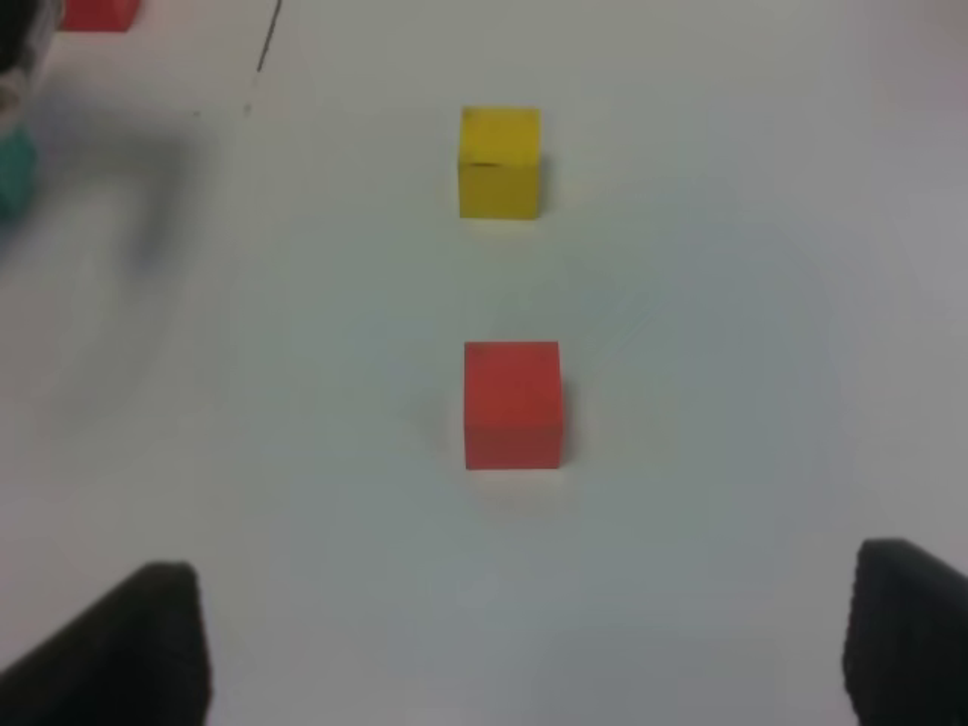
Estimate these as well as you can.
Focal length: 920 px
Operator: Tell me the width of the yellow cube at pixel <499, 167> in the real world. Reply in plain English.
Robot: My estimate is 1.5 inches.
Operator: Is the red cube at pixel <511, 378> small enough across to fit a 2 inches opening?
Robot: yes
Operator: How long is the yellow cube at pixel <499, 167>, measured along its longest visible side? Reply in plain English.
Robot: I'd guess 2.1 inches.
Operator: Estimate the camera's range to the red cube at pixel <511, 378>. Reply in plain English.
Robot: 14.7 inches.
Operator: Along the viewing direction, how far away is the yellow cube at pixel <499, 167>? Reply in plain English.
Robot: 17.7 inches from the camera.
